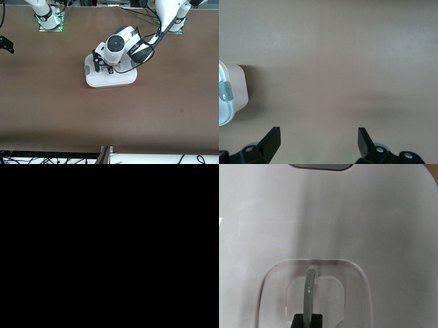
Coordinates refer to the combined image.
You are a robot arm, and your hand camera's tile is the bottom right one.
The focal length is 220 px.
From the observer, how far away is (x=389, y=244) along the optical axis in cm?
20.3

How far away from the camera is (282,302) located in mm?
190

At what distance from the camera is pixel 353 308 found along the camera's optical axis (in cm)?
20.0

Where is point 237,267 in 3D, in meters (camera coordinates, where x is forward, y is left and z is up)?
(0.182, 0.077, -0.018)

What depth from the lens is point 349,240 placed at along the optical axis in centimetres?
19.8

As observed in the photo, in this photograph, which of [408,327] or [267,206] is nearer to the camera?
[267,206]

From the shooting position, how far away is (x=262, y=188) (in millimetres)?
182

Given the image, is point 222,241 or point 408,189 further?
point 408,189

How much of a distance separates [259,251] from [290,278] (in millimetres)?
36

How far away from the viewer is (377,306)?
0.665 feet

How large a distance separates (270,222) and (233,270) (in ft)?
0.166

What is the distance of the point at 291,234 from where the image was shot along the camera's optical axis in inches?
7.45

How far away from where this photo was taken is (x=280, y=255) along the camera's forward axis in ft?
0.620

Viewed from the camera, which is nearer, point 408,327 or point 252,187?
point 252,187

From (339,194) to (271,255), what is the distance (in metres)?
0.080

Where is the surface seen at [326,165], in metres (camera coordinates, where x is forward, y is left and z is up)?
(0.185, 0.002, 0.069)

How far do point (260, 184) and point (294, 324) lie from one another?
11.5 cm

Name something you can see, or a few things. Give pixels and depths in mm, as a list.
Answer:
- lid (376, 220): 200 mm
- thin upright handle (308, 288): 176 mm
